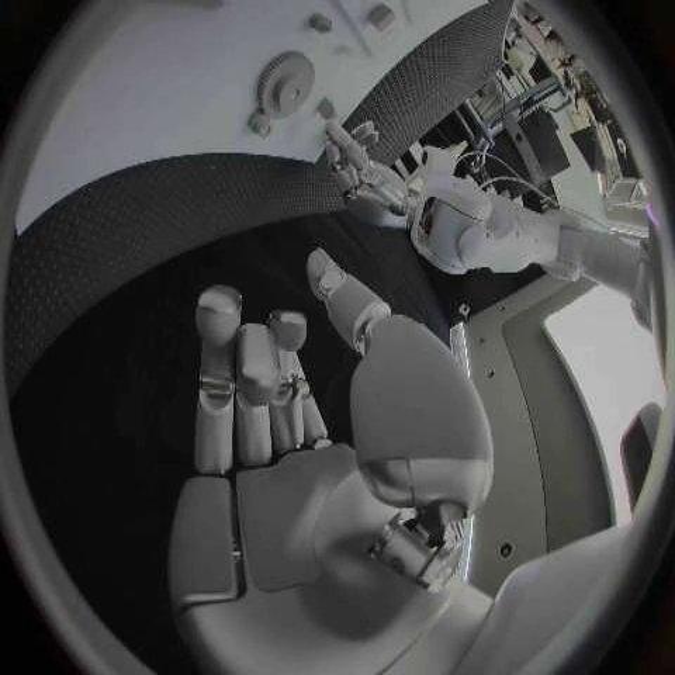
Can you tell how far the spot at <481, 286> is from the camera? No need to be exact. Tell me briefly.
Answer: 2497 millimetres or so.
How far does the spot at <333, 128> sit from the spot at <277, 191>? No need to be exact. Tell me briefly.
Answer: Looks like 131 millimetres.
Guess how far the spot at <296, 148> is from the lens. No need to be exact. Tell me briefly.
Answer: Roughly 220 millimetres from the viewpoint.
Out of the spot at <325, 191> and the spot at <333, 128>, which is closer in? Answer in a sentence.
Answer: That's the spot at <333, 128>.
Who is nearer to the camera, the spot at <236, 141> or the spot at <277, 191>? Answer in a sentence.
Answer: The nearer one is the spot at <236, 141>.
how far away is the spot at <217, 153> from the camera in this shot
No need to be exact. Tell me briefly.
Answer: Estimated at 140 millimetres.
